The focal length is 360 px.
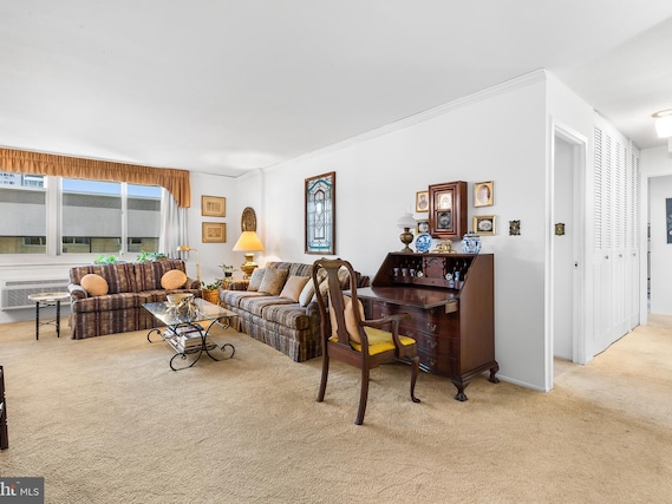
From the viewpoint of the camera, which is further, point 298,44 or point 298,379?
point 298,379

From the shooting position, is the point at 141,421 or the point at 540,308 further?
the point at 540,308

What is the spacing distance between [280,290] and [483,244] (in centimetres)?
280

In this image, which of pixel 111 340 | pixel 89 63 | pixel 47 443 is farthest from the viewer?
pixel 111 340

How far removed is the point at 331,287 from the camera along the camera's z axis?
97.6 inches

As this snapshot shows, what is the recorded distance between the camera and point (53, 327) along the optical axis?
4.94 m

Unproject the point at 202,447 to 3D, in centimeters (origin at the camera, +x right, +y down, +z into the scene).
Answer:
(-76, 112, 208)

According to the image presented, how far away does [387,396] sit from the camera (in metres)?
2.75

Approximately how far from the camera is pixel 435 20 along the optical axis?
7.15 feet

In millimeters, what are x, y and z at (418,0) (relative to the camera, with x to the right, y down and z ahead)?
(461, -1398, 2003)

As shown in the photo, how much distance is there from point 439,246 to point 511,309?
2.60 feet

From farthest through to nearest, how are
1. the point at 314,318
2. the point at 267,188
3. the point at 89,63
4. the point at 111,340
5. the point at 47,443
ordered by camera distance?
the point at 267,188 > the point at 111,340 > the point at 314,318 > the point at 89,63 > the point at 47,443

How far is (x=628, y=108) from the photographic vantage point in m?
3.50

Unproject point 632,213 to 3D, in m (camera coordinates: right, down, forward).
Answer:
(3.81, -0.50, 4.59)

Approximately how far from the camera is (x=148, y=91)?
3.21m

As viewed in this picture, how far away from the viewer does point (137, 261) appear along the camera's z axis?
5.84 metres

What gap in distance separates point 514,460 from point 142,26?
333cm

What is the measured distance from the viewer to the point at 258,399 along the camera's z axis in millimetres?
2712

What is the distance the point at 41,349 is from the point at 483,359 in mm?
4474

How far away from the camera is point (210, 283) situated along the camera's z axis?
6.77 m

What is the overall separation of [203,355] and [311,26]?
10.2ft

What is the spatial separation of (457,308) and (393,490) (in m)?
1.40

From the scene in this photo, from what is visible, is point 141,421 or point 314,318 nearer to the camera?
point 141,421
